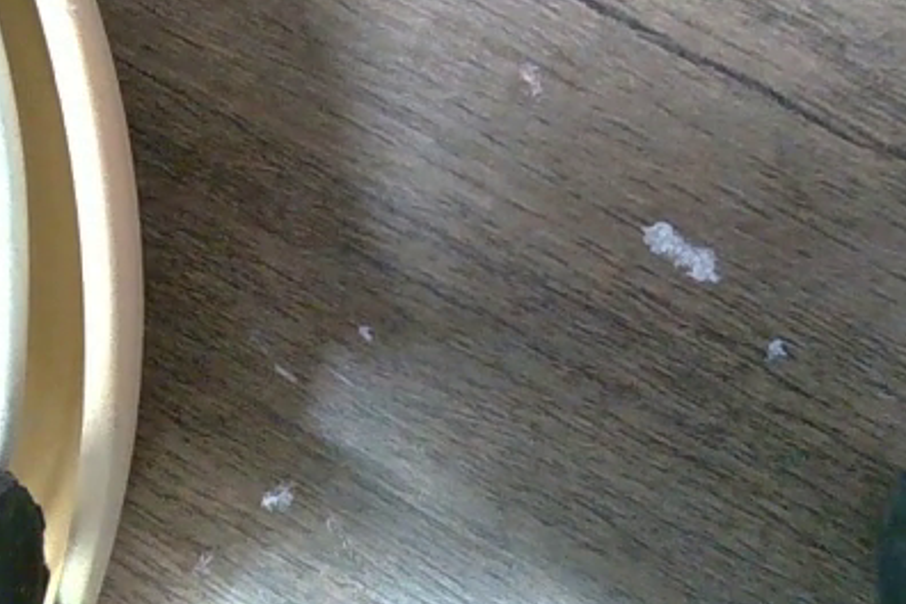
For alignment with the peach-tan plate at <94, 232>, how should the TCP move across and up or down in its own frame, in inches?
Shift 1.4 in left and 1.3 in up.
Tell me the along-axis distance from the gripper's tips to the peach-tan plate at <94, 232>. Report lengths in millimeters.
The peach-tan plate at <94, 232> is 6 mm ahead.
